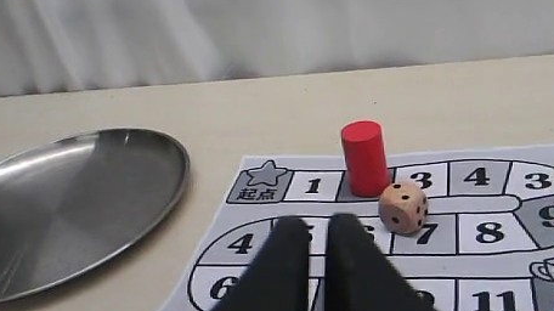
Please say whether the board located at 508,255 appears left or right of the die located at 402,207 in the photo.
Right
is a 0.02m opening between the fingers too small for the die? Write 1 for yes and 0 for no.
1
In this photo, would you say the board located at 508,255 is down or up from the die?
Down
